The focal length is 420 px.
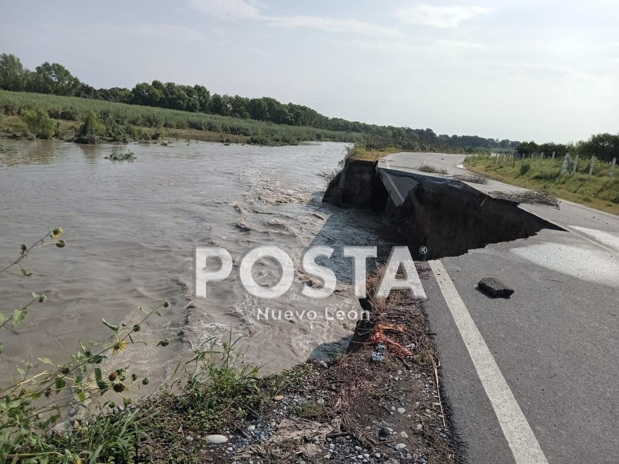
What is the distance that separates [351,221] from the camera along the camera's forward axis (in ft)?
53.4

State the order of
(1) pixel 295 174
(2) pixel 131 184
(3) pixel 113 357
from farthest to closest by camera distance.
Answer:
(1) pixel 295 174 > (2) pixel 131 184 > (3) pixel 113 357

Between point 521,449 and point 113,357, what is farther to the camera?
point 113,357

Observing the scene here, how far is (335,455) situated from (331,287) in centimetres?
607

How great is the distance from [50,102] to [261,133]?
29.2 meters

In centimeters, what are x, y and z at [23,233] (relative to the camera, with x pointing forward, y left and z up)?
(1068, 718, -4)

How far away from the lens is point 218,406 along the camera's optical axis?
295 cm

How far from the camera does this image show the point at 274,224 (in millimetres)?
14039

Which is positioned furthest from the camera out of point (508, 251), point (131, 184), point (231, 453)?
point (131, 184)

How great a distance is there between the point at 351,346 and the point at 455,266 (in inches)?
94.9

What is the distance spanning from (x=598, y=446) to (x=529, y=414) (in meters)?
0.40

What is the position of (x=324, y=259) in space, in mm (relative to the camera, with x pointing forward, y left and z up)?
(10758, -386, -704)

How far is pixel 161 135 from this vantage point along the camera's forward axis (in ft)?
156

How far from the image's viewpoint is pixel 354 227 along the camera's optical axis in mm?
15141

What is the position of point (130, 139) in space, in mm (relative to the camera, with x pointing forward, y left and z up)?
(40312, 17005, 8743)

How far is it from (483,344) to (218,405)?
236 centimetres

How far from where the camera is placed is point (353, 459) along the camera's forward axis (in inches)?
97.9

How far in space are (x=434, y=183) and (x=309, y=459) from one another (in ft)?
39.8

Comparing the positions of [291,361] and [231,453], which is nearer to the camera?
[231,453]

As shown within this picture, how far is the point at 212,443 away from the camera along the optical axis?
8.59 ft

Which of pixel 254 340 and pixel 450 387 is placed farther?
pixel 254 340

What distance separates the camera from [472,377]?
10.8ft

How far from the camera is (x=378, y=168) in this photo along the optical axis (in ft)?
59.7
